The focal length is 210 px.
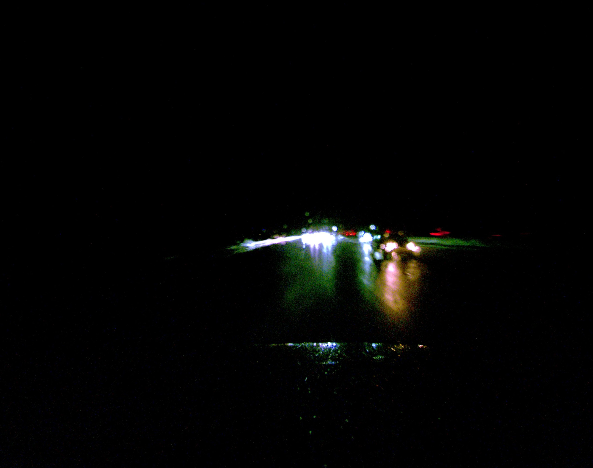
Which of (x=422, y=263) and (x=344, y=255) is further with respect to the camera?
(x=344, y=255)

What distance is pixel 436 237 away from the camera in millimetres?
21436

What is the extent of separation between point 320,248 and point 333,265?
1244 centimetres

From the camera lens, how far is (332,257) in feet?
46.4

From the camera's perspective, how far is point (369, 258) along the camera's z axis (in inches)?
536

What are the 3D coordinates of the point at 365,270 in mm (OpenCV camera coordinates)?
(2953, 1506, 9117)

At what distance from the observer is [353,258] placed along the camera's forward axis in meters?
13.7

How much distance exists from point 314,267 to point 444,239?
49.5 feet

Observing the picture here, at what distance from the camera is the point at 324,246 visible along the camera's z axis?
27.0 metres

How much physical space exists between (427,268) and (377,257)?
14.0ft

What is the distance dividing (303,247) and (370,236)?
11.8m

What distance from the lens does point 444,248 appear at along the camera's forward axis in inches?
721

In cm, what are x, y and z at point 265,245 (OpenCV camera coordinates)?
(-396, 114, 2521)

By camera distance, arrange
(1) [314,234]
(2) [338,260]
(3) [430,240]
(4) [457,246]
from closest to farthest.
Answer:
(2) [338,260], (4) [457,246], (3) [430,240], (1) [314,234]

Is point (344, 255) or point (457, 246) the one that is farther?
point (457, 246)

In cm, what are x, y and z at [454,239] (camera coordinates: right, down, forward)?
(1333, 24, 1776)

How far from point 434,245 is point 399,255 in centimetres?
835

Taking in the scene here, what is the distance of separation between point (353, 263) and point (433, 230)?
6059cm

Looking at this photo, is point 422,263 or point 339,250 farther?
point 339,250

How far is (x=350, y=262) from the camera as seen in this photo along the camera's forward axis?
11.6m

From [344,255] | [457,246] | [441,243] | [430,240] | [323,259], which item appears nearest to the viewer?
[323,259]

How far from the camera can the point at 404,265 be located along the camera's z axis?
9996 millimetres

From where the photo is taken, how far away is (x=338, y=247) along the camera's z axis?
23293mm
